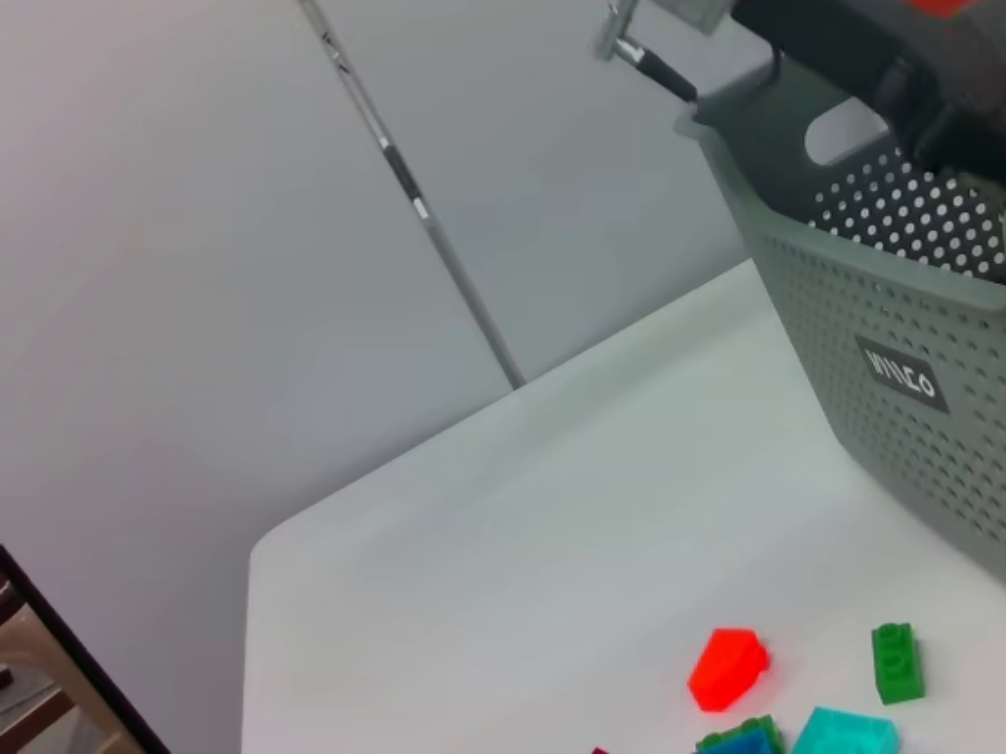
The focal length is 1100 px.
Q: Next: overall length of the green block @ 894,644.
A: Probably 33 millimetres.
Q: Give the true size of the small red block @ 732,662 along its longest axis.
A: Approximately 36 millimetres.
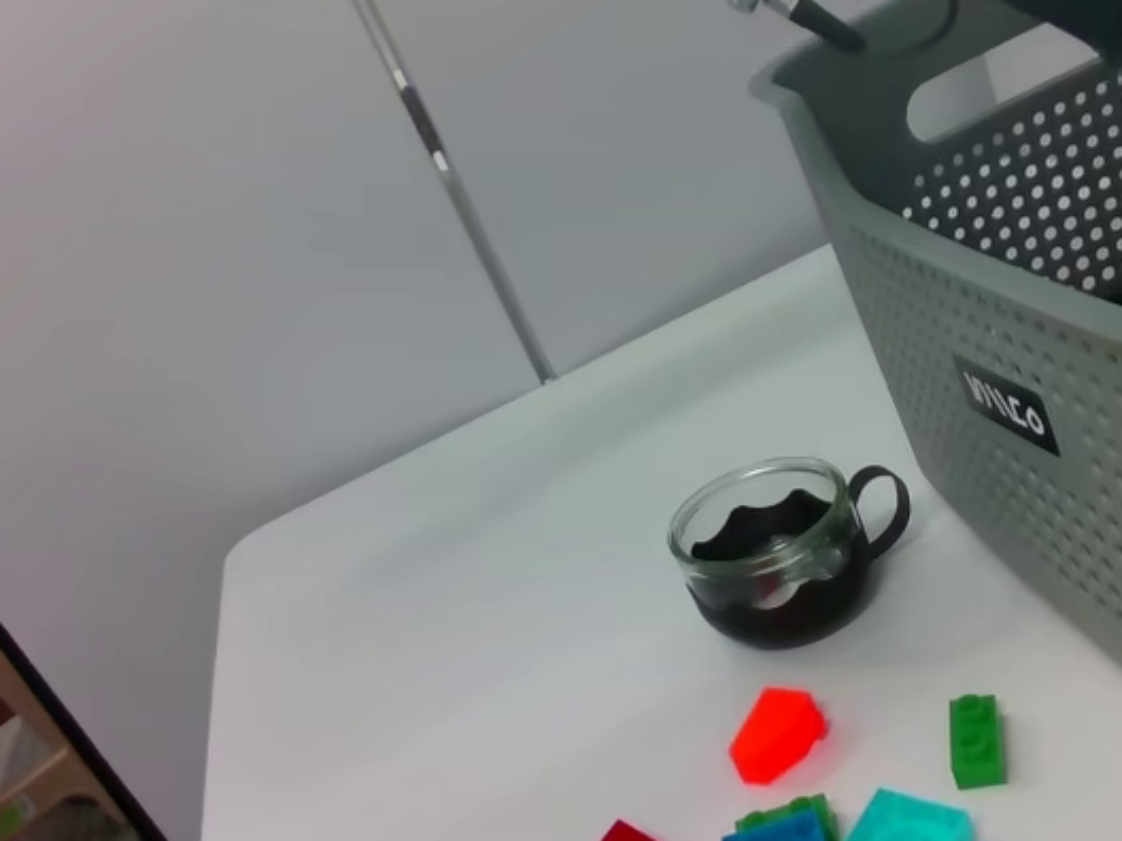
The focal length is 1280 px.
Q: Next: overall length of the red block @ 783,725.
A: Probably 36 millimetres.
